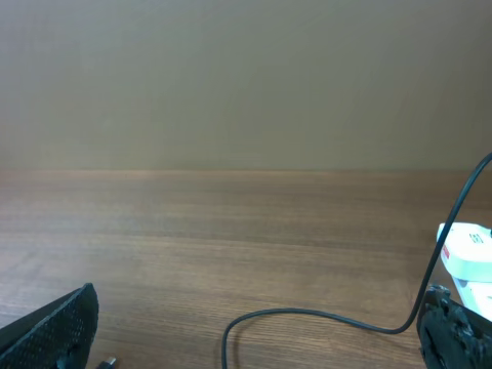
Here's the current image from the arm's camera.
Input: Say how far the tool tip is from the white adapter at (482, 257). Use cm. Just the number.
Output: 29.1
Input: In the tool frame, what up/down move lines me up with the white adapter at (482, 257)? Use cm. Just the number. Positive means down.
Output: 11.5
